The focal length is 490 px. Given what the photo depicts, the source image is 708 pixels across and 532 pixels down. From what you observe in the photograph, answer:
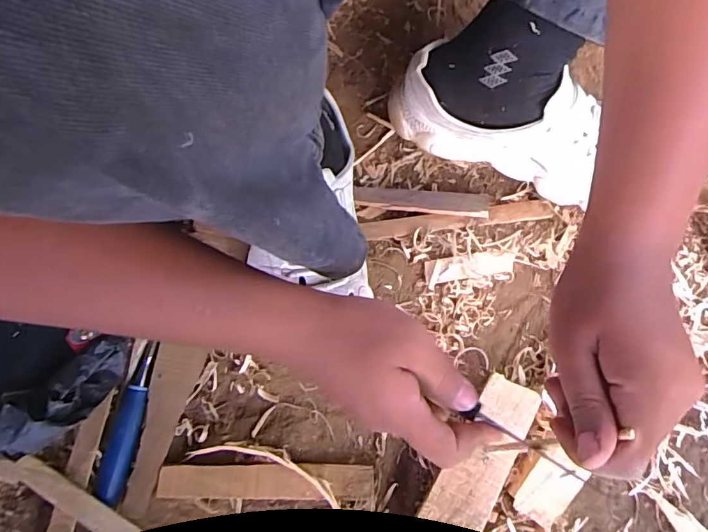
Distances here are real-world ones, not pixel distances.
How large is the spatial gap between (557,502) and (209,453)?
33.0 centimetres

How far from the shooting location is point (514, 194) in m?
0.505

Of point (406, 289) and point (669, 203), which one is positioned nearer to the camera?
point (669, 203)

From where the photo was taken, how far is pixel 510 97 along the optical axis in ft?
1.365

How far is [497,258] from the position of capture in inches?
19.28

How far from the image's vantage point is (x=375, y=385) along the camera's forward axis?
28.6 cm

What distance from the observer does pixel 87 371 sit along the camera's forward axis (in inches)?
17.90

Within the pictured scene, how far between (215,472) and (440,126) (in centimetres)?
38.8

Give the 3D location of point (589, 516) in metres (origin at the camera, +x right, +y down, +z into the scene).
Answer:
(0.233, 0.247, 0.472)

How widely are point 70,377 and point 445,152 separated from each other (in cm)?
40.6

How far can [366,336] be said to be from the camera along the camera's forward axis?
11.21 inches

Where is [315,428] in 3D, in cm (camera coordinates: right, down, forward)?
(-3.7, 15.7, 48.0)

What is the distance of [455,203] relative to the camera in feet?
1.628

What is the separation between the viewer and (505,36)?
0.399 meters

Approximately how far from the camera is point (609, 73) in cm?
26.1

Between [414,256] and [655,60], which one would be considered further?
[414,256]

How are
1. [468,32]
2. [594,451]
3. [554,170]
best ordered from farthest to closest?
1. [554,170]
2. [468,32]
3. [594,451]

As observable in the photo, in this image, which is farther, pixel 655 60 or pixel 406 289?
pixel 406 289

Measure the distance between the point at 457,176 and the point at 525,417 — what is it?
252mm

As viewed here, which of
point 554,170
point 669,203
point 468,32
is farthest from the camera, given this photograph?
point 554,170

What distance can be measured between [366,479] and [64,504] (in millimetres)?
273

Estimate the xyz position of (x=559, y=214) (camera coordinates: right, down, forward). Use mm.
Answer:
(212, -53, 493)
